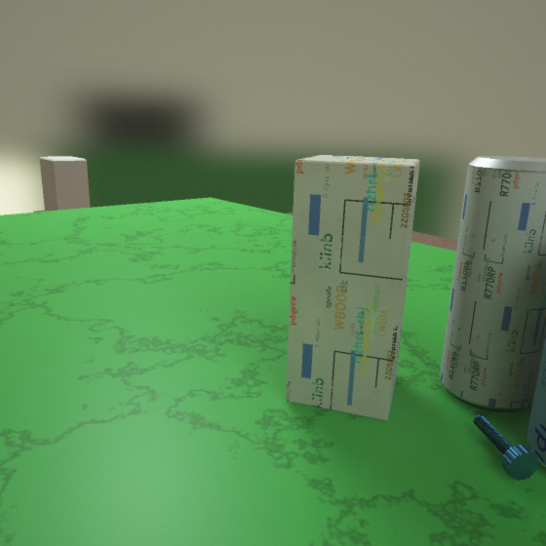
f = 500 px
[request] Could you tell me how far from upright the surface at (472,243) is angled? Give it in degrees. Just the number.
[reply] 0
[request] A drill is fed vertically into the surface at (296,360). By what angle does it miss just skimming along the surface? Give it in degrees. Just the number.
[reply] 0
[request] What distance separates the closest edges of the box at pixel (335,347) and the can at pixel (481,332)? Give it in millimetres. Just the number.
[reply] 25
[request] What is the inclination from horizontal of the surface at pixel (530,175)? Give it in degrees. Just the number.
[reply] 88
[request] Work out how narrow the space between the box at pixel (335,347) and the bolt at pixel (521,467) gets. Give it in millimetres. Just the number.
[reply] 41
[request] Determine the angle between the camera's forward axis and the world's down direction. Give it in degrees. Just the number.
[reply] 74
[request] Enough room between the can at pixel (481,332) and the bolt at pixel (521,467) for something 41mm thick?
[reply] No
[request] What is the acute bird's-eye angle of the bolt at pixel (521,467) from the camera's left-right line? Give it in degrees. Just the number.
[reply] 81
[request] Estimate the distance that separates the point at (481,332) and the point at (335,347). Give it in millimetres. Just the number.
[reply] 77
